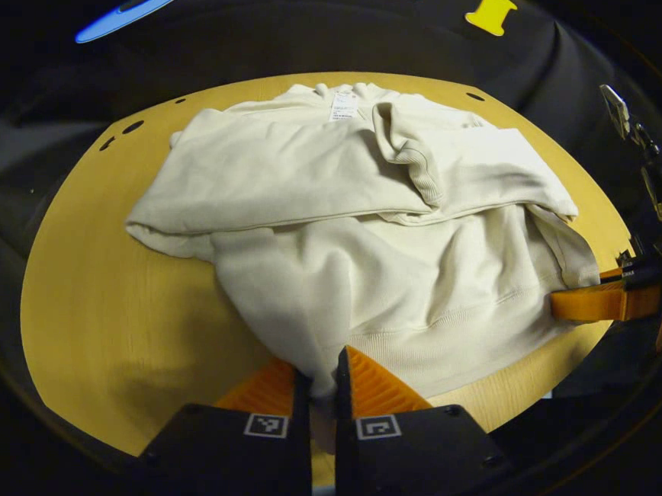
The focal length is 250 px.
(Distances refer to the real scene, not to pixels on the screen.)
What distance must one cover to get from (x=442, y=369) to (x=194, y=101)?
665mm

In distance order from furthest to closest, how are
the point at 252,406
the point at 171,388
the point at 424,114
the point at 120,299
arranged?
the point at 424,114, the point at 120,299, the point at 171,388, the point at 252,406

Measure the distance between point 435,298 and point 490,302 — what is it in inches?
1.76

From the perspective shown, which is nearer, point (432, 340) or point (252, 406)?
point (252, 406)

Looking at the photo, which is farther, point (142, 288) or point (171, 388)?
point (142, 288)

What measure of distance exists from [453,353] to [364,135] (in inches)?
8.64

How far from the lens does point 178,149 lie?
231 mm

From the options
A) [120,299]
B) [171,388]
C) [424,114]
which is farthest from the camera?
[424,114]

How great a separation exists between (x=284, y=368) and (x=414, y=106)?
441 mm

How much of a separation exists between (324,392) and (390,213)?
0.468 feet

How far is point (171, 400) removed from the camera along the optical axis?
0.109 metres

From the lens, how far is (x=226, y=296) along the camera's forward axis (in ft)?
0.522

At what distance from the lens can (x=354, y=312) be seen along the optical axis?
0.480 feet

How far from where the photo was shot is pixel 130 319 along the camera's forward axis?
5.59 inches

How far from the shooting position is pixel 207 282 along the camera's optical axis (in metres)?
0.165

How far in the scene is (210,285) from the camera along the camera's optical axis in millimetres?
164

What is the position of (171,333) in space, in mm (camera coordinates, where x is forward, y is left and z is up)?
(140, 116, -71)

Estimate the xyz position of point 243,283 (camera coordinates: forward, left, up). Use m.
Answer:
(0.145, 0.055, -0.026)

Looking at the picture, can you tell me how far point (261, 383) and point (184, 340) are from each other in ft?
0.279

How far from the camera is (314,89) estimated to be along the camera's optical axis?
0.359 m

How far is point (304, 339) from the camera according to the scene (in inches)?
4.73

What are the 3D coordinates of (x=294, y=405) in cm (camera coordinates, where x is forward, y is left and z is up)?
(7.6, 1.4, -7.0)

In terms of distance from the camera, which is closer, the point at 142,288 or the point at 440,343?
the point at 440,343
